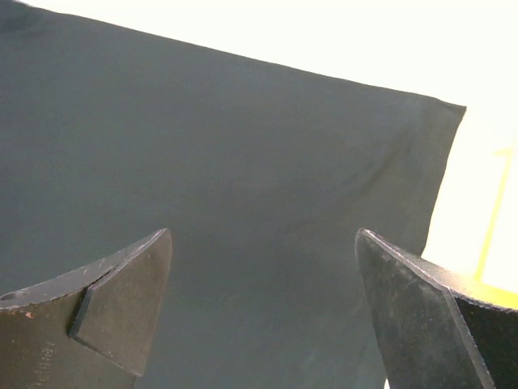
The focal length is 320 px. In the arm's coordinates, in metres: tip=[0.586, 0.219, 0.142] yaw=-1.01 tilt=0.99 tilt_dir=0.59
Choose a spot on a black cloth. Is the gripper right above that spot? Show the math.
Black cloth: at (135, 133)
Where the gripper would land: (270, 236)
Error right in the picture ≈ -0.122 m
Error up in the picture ≈ 0.092 m
Picture right, in the arm's axes = (cos(yaw), sin(yaw)) = (cos(-1.01), sin(-1.01)) = (0.532, -0.847)
Picture up, in the arm's axes = (-sin(yaw), cos(yaw)) = (0.847, 0.532)
Move = error right * picture right + error up * picture up = -0.122 * (0.532, -0.847) + 0.092 * (0.847, 0.532) = (0.013, 0.152) m
New position = tip + move = (0.586, 0.219) + (0.013, 0.152) = (0.599, 0.371) m
Distance to move = sqrt(0.013^2 + 0.152^2) = 0.153 m
Lined up (within 0.02 m)? 0.153 >= 0.02, so no
